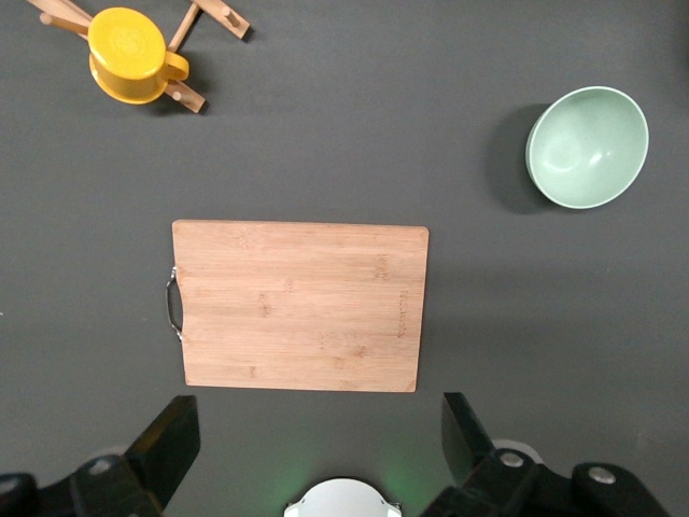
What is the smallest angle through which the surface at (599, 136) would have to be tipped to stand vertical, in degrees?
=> around 59°
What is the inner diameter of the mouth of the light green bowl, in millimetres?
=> around 124 millimeters
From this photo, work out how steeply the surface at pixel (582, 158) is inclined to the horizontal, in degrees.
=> around 15°
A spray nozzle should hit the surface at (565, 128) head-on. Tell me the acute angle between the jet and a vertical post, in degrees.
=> around 12°
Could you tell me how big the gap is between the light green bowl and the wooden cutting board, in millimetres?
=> around 136 millimeters
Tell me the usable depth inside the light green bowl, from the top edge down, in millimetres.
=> around 39 millimeters
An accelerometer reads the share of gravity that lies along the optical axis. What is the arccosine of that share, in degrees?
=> around 14°
